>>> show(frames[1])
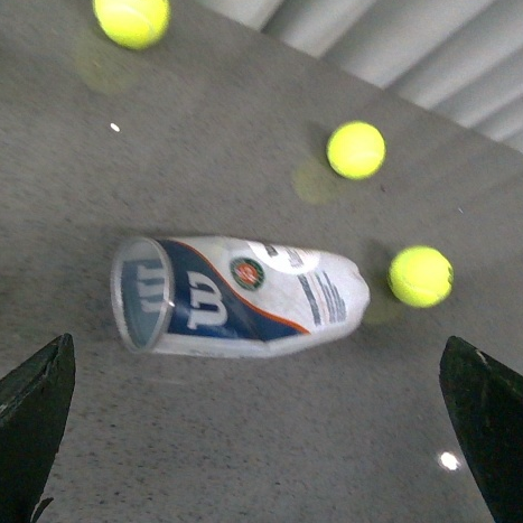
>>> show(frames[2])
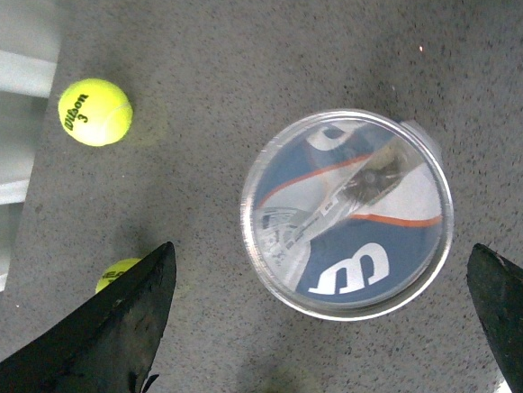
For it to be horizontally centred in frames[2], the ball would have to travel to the right.
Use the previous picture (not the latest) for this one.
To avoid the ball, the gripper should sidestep right.
